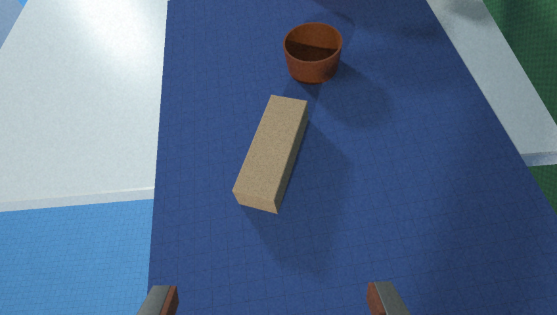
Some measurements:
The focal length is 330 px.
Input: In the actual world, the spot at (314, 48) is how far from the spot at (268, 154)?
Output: about 7in
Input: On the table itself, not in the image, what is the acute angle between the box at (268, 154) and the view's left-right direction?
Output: about 73°
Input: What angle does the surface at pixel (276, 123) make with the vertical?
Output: about 90°
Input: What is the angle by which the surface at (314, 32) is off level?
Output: about 85°
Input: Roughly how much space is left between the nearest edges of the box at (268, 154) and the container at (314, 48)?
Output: about 2in
